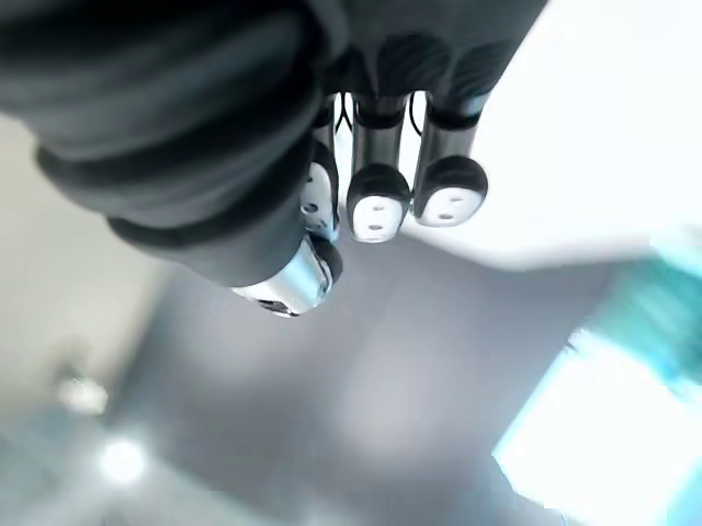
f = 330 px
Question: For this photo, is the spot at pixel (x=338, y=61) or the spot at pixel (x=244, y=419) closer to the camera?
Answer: the spot at pixel (x=338, y=61)

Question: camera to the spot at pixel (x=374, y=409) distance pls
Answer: approximately 1.061 metres

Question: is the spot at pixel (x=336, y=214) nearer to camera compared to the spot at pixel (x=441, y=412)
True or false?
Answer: true

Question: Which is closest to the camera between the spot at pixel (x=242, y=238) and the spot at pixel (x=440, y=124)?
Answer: the spot at pixel (x=242, y=238)

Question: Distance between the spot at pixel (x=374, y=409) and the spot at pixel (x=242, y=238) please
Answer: approximately 1.093 metres

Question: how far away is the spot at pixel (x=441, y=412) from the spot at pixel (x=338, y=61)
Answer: approximately 1.103 metres

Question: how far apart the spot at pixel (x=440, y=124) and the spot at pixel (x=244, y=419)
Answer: approximately 1.249 metres

